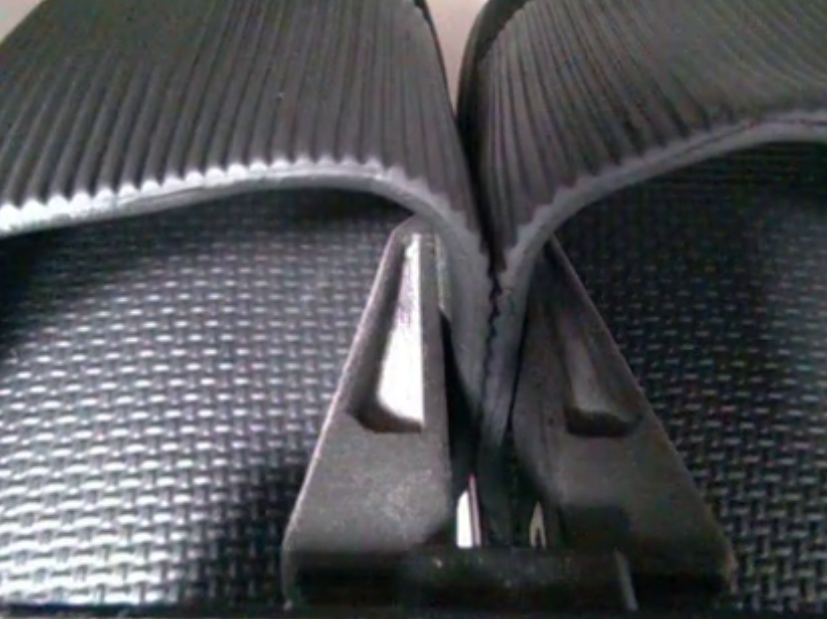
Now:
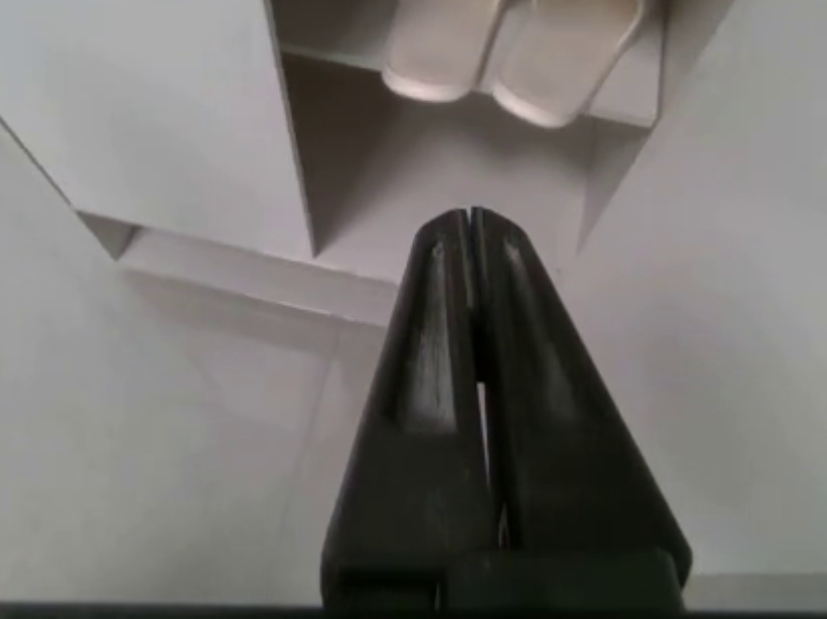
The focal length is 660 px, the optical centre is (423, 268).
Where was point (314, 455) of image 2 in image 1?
out of view
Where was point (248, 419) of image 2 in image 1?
out of view
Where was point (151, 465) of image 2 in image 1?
out of view
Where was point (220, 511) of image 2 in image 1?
out of view
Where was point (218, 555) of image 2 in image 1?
out of view
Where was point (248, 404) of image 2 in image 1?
out of view
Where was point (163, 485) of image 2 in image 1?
out of view
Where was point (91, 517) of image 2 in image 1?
out of view
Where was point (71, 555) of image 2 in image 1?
out of view
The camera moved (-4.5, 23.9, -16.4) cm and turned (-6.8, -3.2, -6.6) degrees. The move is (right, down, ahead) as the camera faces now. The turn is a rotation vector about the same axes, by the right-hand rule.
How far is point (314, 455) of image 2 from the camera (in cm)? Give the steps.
Match in image 1: out of view, so can't triangulate
Estimated depth ≈ 75.8 cm
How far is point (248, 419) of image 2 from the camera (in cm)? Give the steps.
Match in image 1: out of view, so can't triangulate
Estimated depth ≈ 77.6 cm
